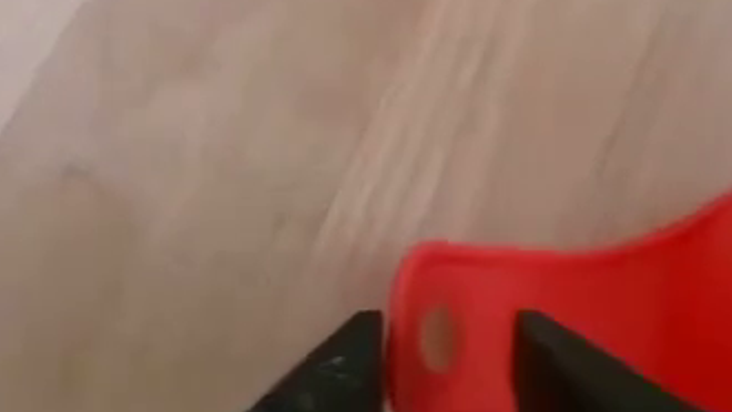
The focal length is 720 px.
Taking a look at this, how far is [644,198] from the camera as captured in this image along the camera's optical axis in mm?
138

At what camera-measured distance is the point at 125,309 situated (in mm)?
103

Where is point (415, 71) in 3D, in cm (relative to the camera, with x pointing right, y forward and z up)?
(0.9, 12.4, 2.3)

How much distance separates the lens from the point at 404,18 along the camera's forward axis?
12.4cm

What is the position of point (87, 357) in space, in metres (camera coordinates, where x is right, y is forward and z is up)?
(-0.039, 0.100, -0.021)

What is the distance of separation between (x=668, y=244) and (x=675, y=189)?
13mm

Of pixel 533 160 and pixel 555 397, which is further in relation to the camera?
pixel 533 160

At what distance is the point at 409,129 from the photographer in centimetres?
12.2

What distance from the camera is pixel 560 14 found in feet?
0.446

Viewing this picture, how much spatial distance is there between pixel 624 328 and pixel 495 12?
0.063 m

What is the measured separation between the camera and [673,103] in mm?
144

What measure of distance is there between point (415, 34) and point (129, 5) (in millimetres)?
47

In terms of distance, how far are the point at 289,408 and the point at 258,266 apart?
40 millimetres

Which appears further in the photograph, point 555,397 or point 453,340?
point 453,340

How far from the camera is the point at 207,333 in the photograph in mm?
106

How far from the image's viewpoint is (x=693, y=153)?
0.474 ft

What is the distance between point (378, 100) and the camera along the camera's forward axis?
0.395ft

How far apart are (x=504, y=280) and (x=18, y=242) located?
0.076 meters

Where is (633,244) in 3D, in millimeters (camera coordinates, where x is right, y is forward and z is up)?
(50, 134, -7)

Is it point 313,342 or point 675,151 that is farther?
point 675,151

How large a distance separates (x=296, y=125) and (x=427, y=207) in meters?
0.026

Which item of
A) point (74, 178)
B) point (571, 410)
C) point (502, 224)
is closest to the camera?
point (571, 410)

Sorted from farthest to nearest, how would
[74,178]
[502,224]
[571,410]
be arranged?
[502,224]
[74,178]
[571,410]
